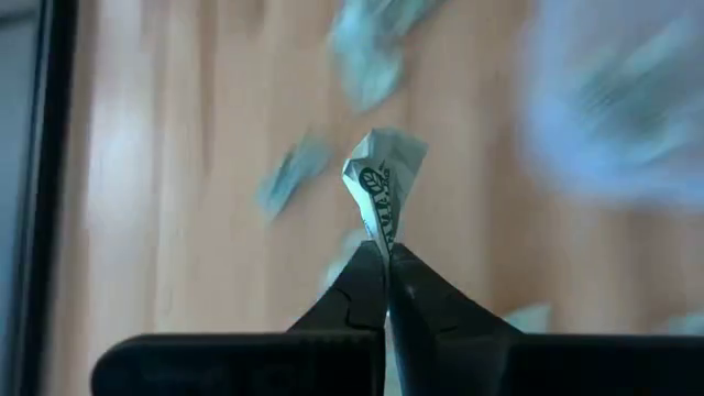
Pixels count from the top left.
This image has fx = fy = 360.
Depth reading at the spot at pixel (486, 240), in m? A rough figure will do.
=> 0.21
Roughly how much farther back than the spot at pixel (485, 284) is the spot at pixel (127, 293), in m? A rough figure will do.
=> 0.05
Which is nearer to us in this shot, the spot at pixel (647, 312) or the spot at pixel (29, 63)?
=> spot at pixel (647, 312)
